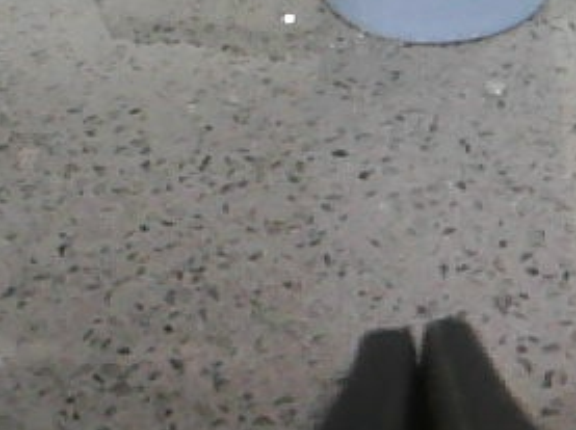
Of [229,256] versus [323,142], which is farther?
[323,142]

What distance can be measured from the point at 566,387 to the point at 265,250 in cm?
5.8

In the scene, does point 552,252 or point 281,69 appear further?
point 281,69

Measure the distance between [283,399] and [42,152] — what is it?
0.082m

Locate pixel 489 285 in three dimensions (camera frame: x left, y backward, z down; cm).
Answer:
(-3.4, -17.0, 1.2)

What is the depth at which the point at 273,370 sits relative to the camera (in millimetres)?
163

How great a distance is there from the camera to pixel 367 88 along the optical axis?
0.217 m

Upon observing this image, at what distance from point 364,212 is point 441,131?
0.028 m

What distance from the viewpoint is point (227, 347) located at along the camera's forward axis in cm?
16.8

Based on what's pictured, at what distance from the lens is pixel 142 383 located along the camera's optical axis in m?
0.165

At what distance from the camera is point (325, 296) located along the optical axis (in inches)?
6.83

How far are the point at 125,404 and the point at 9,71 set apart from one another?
4.05 inches

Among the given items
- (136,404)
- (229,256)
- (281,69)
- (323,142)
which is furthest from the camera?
(281,69)

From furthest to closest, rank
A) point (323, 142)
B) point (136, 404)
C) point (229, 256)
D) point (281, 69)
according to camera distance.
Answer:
point (281, 69) > point (323, 142) > point (229, 256) > point (136, 404)

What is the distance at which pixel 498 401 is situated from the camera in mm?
94

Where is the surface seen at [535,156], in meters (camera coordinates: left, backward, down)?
(-0.048, -0.194, -0.011)

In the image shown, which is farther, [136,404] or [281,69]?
[281,69]

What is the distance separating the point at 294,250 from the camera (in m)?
0.182

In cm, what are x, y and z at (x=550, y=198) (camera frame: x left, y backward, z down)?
(-4.8, -18.5, -0.3)

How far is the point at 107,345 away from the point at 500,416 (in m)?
0.093

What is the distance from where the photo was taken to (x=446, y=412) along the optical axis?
0.304 ft

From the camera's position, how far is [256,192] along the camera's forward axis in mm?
196
